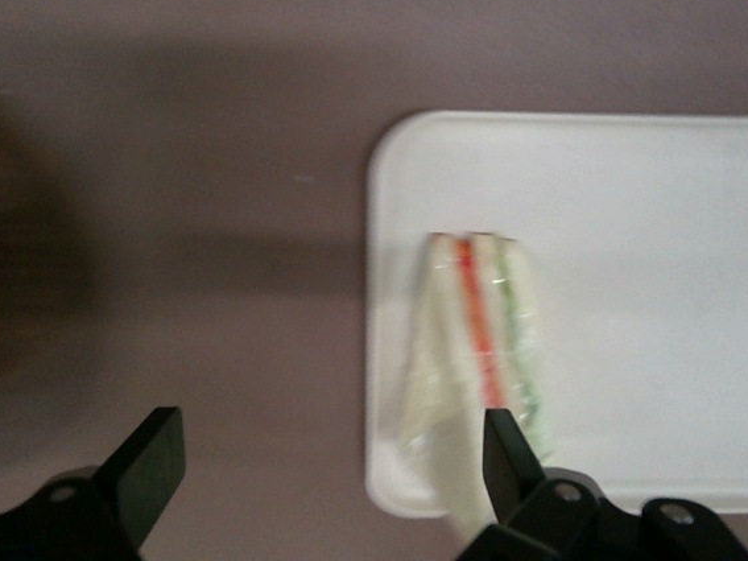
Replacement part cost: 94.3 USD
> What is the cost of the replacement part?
The replacement part costs 94.3 USD.
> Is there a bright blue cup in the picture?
No, there is no bright blue cup in view.
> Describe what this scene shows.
A white rectangular tray with rounded corners rests on a plain brownish surface. A pale, wedge-shaped item with red and green stripes, which looks like a wrapped sandwich, lies over the tray's left part. Black gripper jaws show at the bottom, and there is a blurry dark brown shape at the left edge.
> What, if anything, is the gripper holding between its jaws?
Nothing, its jaws are open
> How far must the arm move sideways so the gripper is aligned with the tray at column 662, row 259 (millimeters)? Reply in plain English.
173 mm to the right, roughly.
